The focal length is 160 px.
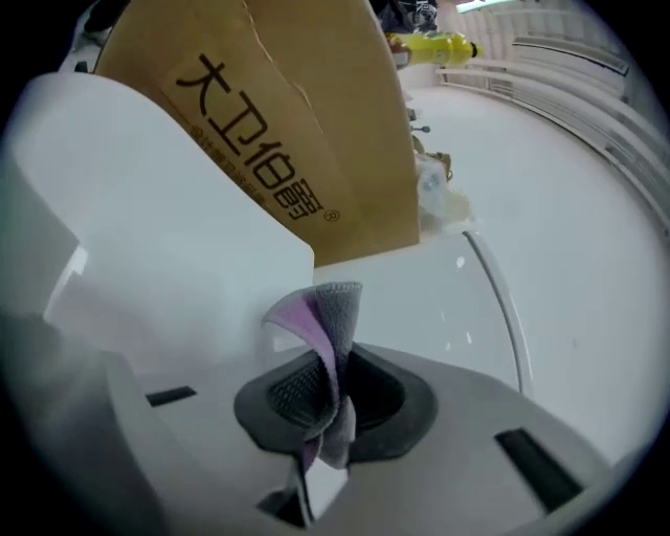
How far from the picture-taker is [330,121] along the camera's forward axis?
0.582ft

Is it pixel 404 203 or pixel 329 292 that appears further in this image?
pixel 404 203

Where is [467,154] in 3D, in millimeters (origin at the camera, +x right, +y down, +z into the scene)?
(671, -594, 584)

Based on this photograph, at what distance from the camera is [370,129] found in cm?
18.4

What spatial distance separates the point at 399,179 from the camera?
0.252m

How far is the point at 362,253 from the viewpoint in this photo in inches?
17.58

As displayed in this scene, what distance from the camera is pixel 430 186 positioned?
0.825 feet

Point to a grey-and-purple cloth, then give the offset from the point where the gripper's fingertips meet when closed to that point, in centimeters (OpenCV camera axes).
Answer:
[328,347], offset (0.0, -0.3, -1.3)

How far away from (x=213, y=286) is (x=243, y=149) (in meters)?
0.224

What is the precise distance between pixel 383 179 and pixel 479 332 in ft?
0.907

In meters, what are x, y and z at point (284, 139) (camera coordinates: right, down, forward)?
(-0.083, -0.195, 0.195)

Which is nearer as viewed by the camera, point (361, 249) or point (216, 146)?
point (216, 146)

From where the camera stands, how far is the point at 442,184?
251mm

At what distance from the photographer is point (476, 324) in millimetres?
153

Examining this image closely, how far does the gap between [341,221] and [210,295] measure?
0.946 ft

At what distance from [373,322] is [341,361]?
13.3 centimetres

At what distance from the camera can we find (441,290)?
193mm

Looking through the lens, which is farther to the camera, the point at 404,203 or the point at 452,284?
the point at 404,203
